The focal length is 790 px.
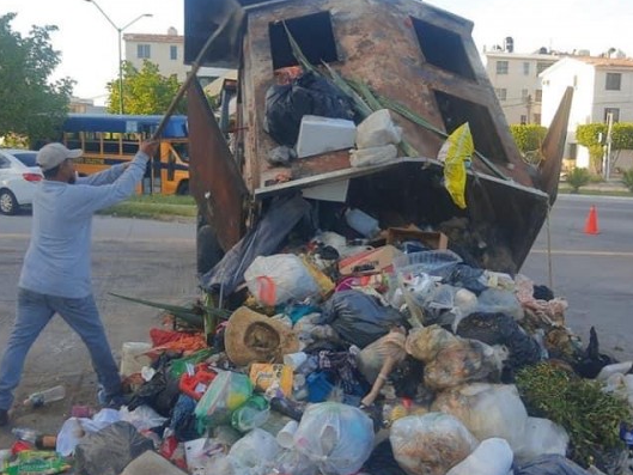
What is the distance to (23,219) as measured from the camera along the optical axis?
15700mm

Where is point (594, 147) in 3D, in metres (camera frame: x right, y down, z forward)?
(15.43, -4.98, 44.57)

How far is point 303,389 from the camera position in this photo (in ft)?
13.9

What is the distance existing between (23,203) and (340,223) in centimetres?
1234

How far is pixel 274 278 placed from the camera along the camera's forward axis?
501 centimetres

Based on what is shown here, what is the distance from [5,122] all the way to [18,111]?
57 centimetres

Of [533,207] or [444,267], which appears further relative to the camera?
[533,207]

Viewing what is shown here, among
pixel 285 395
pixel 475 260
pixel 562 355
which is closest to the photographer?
pixel 285 395

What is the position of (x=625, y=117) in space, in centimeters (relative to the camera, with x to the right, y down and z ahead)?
(2104, -815, 5473)

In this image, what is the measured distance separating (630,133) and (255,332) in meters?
42.1

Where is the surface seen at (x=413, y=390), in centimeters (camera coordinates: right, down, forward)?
(51, 80, 416)

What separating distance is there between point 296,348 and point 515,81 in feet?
231

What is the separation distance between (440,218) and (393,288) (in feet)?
5.68

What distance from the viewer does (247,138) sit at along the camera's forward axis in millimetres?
6234

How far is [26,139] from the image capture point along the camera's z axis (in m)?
24.7

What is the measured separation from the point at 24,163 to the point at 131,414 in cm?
1396

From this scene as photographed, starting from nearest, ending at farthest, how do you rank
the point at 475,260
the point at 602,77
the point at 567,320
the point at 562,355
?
the point at 562,355 < the point at 475,260 < the point at 567,320 < the point at 602,77

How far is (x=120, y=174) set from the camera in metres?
5.03

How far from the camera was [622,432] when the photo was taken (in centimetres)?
401

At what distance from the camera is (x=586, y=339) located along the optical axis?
6917mm

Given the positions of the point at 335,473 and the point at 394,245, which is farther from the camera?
the point at 394,245

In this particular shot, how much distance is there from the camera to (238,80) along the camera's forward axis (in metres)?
7.31

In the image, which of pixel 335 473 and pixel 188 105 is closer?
pixel 335 473
